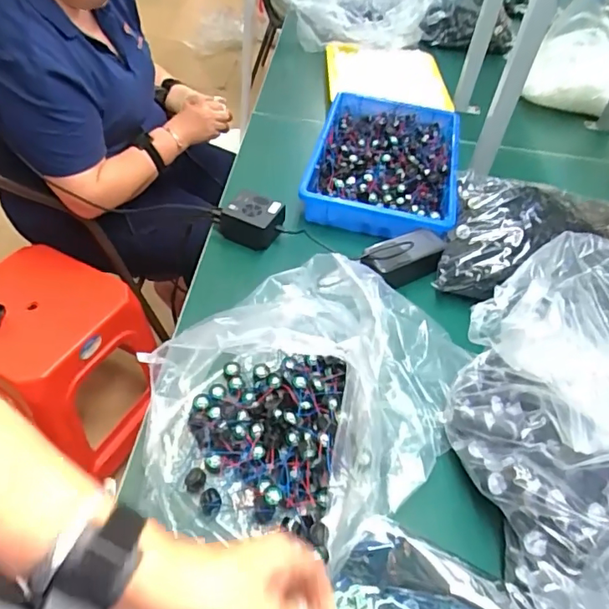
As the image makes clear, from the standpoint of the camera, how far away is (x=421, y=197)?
904mm

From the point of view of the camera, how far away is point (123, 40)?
1.138 m

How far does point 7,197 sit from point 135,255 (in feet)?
0.904

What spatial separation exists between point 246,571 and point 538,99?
122.8 cm

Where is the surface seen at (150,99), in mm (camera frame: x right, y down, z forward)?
(-343, -455, 1182)

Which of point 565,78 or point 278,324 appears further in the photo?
point 565,78

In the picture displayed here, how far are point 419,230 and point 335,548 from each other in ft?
1.595

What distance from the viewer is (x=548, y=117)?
3.995 feet

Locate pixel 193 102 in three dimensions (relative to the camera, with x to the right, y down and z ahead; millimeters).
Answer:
(-235, -429, 1128)

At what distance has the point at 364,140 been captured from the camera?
99.1 centimetres

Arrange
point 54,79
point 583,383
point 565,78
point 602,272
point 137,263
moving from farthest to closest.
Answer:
point 565,78 → point 137,263 → point 54,79 → point 602,272 → point 583,383

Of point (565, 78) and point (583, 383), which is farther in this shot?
point (565, 78)

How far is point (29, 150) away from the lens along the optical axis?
956mm

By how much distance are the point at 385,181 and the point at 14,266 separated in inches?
30.60

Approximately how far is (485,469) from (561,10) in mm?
1123

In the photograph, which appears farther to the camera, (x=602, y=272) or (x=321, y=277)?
(x=321, y=277)

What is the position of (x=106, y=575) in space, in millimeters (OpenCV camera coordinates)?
(-105, 144, 282)

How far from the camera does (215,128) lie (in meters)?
1.143

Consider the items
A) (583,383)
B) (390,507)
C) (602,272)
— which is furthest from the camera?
(602,272)

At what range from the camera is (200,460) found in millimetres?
562

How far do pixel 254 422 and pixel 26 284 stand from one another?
0.732 meters

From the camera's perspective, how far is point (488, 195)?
0.816 m

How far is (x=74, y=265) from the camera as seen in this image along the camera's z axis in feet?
3.787
